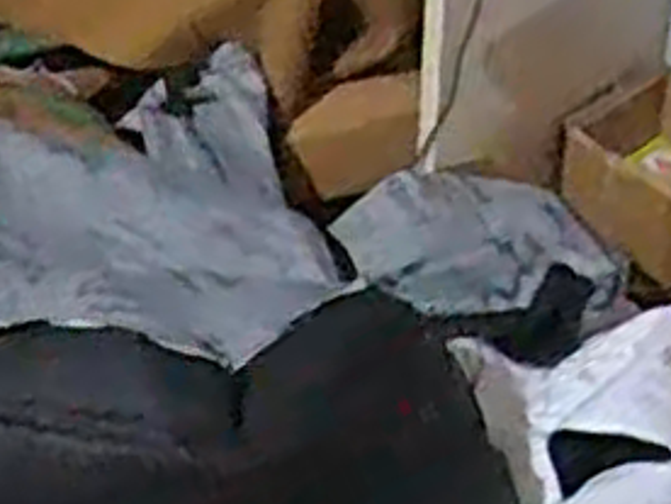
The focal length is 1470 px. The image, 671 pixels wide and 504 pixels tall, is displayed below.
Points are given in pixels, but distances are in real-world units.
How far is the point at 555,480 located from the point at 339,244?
9.86 inches

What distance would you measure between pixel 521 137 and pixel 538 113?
0.091ft

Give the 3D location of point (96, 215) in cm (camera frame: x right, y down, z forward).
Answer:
(-17.4, -2.7, 106.3)

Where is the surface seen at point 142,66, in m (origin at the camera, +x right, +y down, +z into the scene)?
(-0.161, -0.154, 1.221)

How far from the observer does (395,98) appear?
3.729 feet

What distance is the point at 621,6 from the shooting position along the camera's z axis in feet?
4.02

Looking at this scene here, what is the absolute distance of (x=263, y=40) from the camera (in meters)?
1.17

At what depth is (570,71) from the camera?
50.00 inches

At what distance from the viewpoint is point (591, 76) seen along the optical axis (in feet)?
4.16

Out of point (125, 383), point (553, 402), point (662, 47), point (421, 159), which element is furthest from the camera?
point (662, 47)

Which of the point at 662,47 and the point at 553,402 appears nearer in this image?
the point at 553,402

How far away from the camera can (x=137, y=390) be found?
0.88m

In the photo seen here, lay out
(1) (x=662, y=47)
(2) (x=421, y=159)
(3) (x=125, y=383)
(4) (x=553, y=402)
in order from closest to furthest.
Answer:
(3) (x=125, y=383), (4) (x=553, y=402), (2) (x=421, y=159), (1) (x=662, y=47)

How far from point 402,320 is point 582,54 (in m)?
0.43

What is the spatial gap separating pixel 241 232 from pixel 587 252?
24.9 cm

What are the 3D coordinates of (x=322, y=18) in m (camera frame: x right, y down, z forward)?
(-0.011, -0.182, 1.152)

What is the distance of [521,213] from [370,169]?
0.477 ft

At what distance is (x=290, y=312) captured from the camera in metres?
0.95

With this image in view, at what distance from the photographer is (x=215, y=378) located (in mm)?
887

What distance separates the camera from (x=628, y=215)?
1.15m

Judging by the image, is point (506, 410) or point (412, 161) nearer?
point (506, 410)

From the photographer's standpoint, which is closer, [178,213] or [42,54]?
[178,213]

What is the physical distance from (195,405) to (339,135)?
13.11 inches
